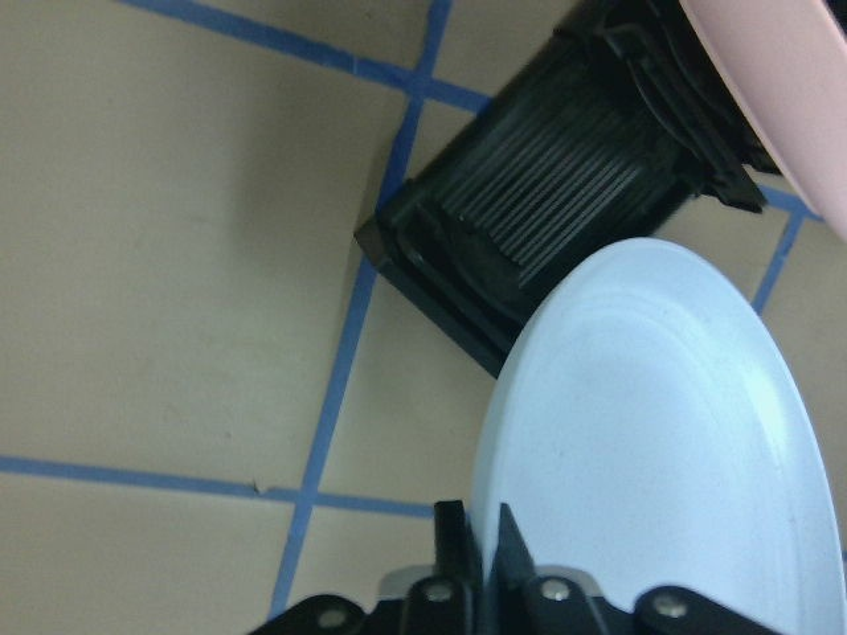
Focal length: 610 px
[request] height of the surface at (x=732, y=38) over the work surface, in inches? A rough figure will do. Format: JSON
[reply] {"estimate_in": 5}
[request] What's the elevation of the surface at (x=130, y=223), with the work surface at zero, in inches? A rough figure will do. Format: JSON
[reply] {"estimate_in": 0}
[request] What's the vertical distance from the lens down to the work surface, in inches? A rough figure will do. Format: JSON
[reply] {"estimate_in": 12}
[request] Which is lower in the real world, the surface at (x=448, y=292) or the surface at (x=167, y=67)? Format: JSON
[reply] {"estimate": "surface at (x=167, y=67)"}
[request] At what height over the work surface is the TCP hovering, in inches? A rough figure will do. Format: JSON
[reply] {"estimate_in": 7}
